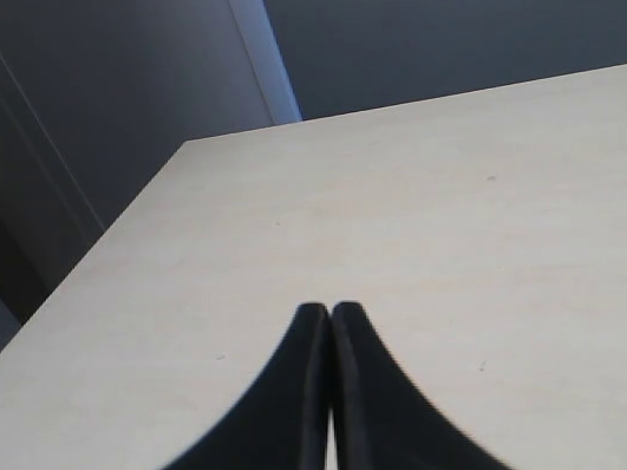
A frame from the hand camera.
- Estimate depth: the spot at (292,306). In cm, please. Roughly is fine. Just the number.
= 40
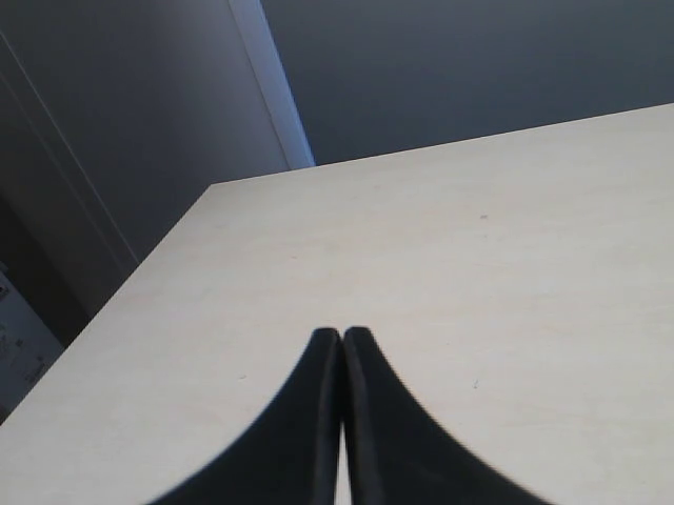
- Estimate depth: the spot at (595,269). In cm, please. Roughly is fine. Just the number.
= 37
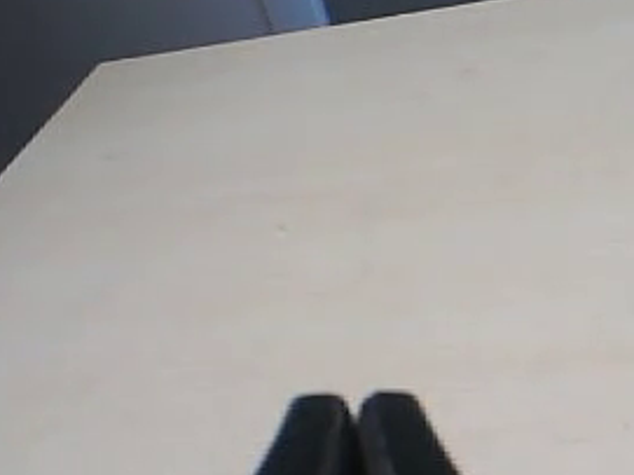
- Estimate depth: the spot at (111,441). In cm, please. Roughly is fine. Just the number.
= 41
